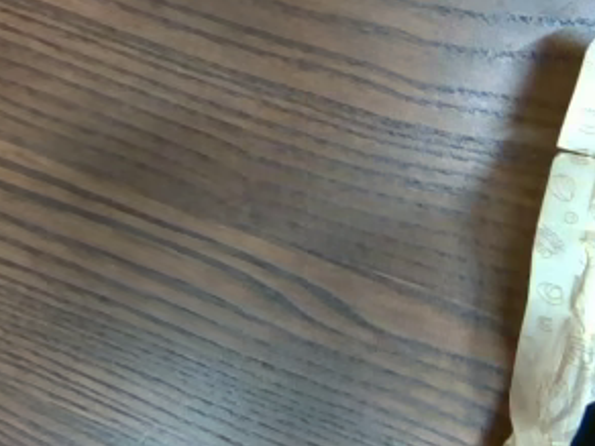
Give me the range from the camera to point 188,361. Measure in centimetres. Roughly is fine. Somewhere near 19 centimetres.
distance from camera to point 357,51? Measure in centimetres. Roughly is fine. Depth: 16 centimetres.
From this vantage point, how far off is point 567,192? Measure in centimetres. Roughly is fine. Point 567,192 sits about 14 centimetres away.
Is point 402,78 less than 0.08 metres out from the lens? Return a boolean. False
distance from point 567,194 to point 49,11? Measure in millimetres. They're about 134 millimetres apart.
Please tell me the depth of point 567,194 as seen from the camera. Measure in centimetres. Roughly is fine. About 14 centimetres from the camera.
